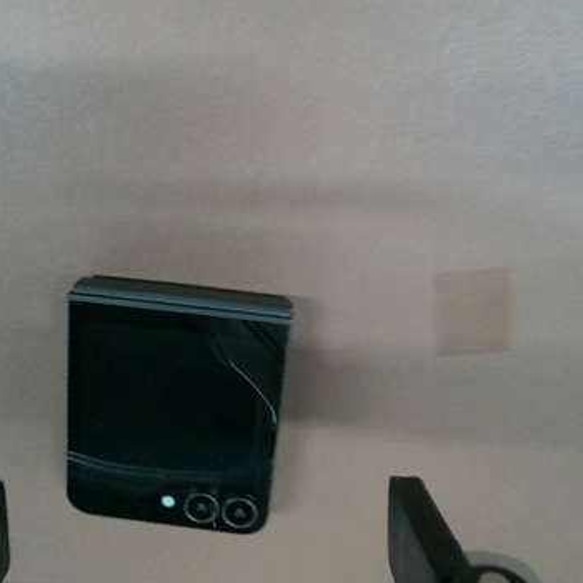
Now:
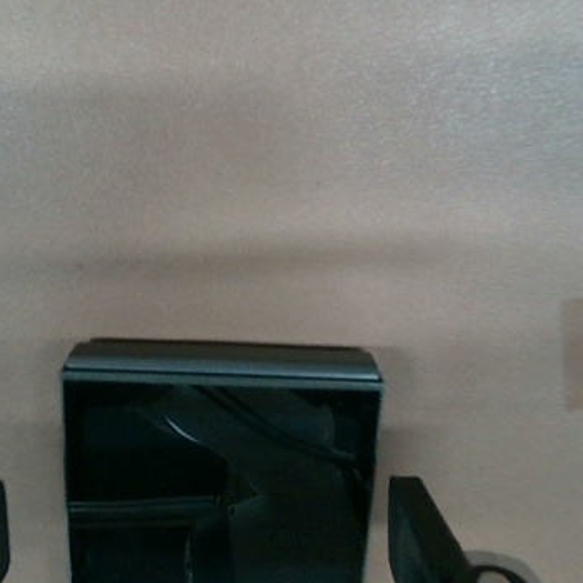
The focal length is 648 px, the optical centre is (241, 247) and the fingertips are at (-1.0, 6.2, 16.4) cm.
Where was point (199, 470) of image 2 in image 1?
[162, 371]
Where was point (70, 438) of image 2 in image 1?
[72, 342]
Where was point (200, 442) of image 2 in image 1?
[164, 351]
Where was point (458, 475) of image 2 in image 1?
[355, 398]
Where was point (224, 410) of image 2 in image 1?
[182, 330]
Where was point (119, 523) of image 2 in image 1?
[103, 410]
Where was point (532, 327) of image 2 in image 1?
[412, 291]
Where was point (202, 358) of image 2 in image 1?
[171, 294]
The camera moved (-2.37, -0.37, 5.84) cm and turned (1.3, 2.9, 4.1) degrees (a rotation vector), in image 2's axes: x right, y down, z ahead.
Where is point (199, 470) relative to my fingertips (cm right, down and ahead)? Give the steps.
In image 1: (162, 371)
Lens distortion: small
Without the rotation = (162, 371) rotated by (-1.3, -2.9, -4.1) degrees = (138, 394)
Shift in y = 394 - 470 = -76 px
Pixels from centre = 394 - 247 = 147 px
Depth = (focal length × move down - pixels from centre × move ahead) / shift = (648 × (-0.37) - 147 × 5.84) / (-76) = (-239.76 - 858.48) / (-76) = -1098.24 / (-76) = 14.5 cm
Right of the camera = (x - centre x) × depth / focal length = (199 - 241) × 14.5 / 648 = -0.9 cm
Down from the camera = (y - centre y) × depth / focal length = (470 - 247) × 14.5 / 648 = 5.0 cm
Offset = (right, down, depth) - fingertips = (-0.9, 5.0, 14.5) - (-1.0, 6.2, 16.4) = (0.1, -1.2, -1.9) cm
Would closing now pinch that exact spot? maybe
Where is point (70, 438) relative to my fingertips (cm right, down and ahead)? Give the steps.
In image 1: (72, 342)
Lens distortion: small
Without the rotation = (72, 342) rotated by (-1.3, -2.9, -4.1) degrees = (44, 372)
Shift in y = 372 - 438 = -66 px
Pixels from centre = 372 - 247 = 125 px
Depth = (focal length × move down - pixels from centre × move ahead) / shift = (648 × (-0.37) - 125 × 5.84) / (-66) = (-239.76 - 730) / (-66) = -969.76 / (-66) = 14.7 cm
Right of the camera = (x - centre x) × depth / focal length = (70 - 241) × 14.7 / 648 = -3.9 cm
Down from the camera = (y - centre y) × depth / focal length = (438 - 247) × 14.7 / 648 = 4.3 cm
Offset = (right, down, depth) - fingertips = (-3.9, 4.3, 14.7) - (-1.0, 6.2, 16.4) = (-2.9, -1.9, -1.7) cm
Would closing now pinch that exact spot? no
